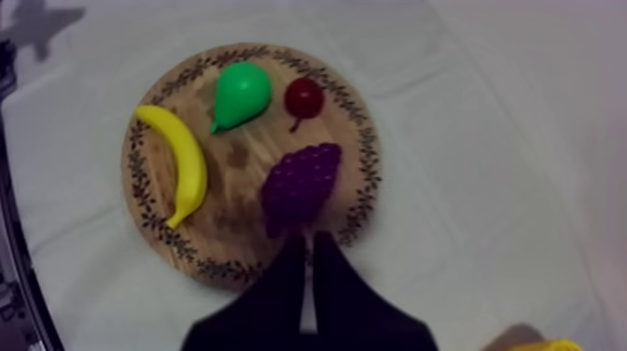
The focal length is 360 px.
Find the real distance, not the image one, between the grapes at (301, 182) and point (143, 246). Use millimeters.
Around 190 millimeters.

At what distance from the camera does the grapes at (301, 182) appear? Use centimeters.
That's 35.6 centimeters.

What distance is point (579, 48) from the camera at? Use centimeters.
49.0 centimeters.

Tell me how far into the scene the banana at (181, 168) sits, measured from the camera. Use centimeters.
Somewhere near 36.3 centimeters.

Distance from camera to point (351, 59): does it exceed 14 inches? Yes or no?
Yes

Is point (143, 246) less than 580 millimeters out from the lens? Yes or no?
Yes

